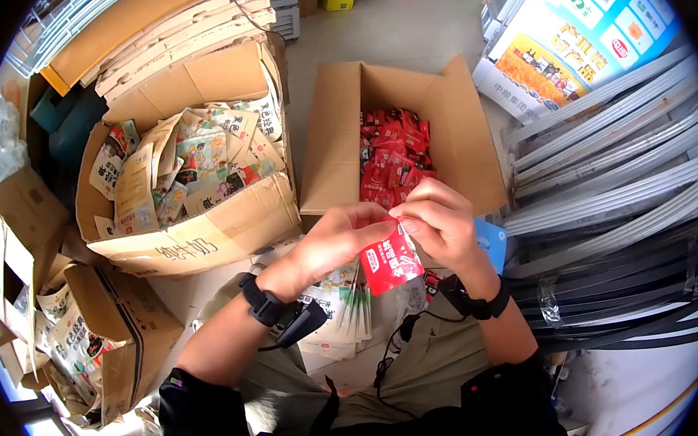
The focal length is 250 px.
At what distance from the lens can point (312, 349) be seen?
2.402ft

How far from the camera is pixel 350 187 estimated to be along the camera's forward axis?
602 mm

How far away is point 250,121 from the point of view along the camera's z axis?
0.71m

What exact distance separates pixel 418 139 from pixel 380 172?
0.764 ft

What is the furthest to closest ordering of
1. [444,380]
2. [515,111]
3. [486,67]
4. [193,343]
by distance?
[515,111] > [486,67] > [444,380] > [193,343]

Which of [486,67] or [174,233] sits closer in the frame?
[174,233]

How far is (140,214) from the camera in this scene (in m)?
0.51

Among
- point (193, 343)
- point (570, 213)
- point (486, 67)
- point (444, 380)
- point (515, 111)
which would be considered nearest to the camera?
point (193, 343)

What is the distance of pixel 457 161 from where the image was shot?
653mm

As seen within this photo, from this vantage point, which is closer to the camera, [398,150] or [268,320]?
[268,320]

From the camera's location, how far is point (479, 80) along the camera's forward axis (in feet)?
3.48

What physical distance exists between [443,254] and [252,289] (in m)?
0.21

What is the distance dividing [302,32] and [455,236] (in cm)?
173.5

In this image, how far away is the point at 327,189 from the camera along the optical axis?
599mm

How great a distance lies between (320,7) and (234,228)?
163.4 cm

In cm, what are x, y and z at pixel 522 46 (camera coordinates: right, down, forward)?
(79.1, -79.4, 74.2)

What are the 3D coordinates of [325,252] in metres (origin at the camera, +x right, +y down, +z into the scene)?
(-0.025, 0.036, 0.260)

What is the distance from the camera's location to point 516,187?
96.2 centimetres

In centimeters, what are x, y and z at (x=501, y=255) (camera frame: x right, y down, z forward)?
(53.6, 12.9, 76.4)

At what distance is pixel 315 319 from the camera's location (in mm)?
286

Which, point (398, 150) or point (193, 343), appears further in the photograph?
point (398, 150)

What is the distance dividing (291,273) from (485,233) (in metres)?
0.73

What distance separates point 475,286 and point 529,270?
0.73 metres
